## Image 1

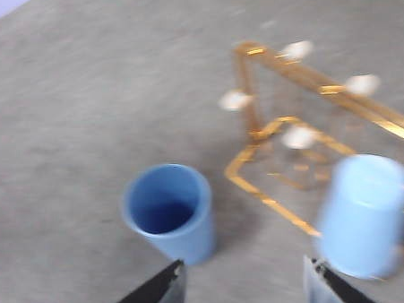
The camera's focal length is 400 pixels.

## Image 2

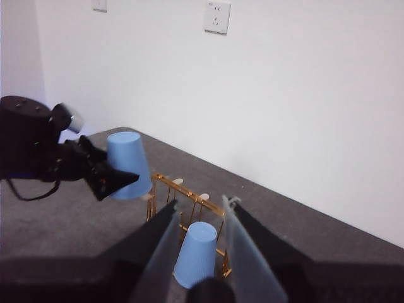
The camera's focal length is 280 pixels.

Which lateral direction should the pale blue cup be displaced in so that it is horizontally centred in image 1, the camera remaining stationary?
Left.
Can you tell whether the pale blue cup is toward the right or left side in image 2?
Left.
